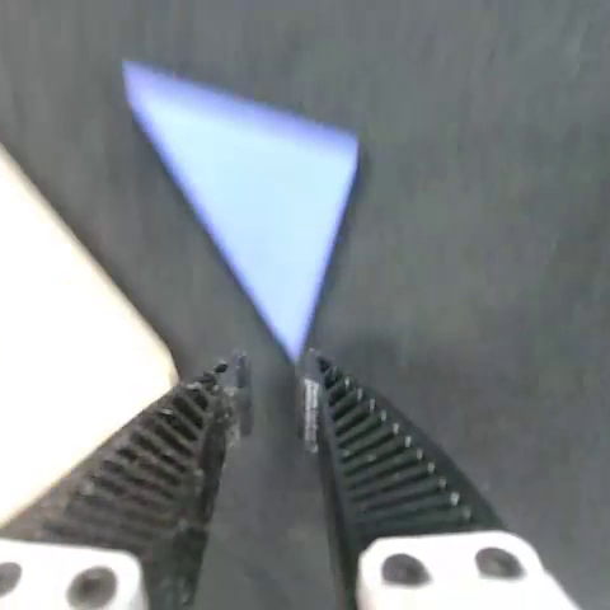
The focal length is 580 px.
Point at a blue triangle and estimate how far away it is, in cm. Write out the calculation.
Pixel: (264, 174)
Edges: (200, 218), (337, 130)
Apparent size = sqrt((337 - 200)^2 + (218 - 130)^2) = 163 px
Real size: about 3.8 cm
Distance from the camera = focal length * real size / apparent size = 580 * 3.8 / 163 = 13.5 cm
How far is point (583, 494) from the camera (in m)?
0.18
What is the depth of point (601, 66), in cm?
13.8
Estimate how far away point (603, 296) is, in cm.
16.0
